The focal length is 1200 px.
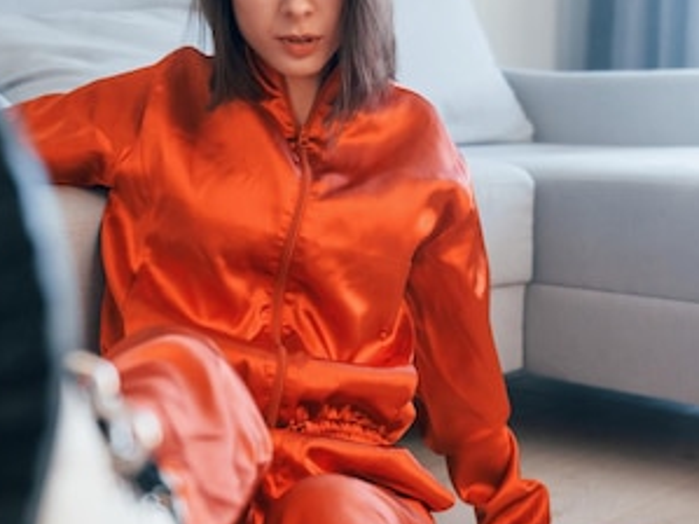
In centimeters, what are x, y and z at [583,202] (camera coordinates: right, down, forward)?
(36, -9, 185)

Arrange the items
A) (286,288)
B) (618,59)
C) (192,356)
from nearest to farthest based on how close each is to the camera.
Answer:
(192,356)
(286,288)
(618,59)

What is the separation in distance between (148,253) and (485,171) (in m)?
0.85

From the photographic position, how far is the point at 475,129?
8.20 ft

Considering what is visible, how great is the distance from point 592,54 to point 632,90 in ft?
3.33

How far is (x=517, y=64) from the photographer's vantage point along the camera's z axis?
11.9ft

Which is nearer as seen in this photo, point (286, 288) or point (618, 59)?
point (286, 288)

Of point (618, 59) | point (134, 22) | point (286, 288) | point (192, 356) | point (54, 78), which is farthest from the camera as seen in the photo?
point (618, 59)

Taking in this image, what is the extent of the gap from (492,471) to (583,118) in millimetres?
1578

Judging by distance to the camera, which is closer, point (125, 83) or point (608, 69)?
point (125, 83)

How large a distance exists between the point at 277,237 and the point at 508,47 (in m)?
2.67

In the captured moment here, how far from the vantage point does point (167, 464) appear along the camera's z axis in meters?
0.61

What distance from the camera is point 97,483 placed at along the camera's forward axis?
501 mm

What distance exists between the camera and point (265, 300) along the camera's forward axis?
3.51 ft

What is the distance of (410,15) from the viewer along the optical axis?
2491mm

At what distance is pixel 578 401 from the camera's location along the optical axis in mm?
2256

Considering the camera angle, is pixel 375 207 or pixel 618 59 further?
pixel 618 59

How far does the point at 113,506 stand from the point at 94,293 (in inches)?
27.2

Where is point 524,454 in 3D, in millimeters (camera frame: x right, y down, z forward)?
(275, 303, 1892)

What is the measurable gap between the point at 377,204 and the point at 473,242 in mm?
127

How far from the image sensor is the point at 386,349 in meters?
1.13

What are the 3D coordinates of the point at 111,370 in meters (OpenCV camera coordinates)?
(-0.11, 0.05, 0.56)

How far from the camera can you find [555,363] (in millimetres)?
1906
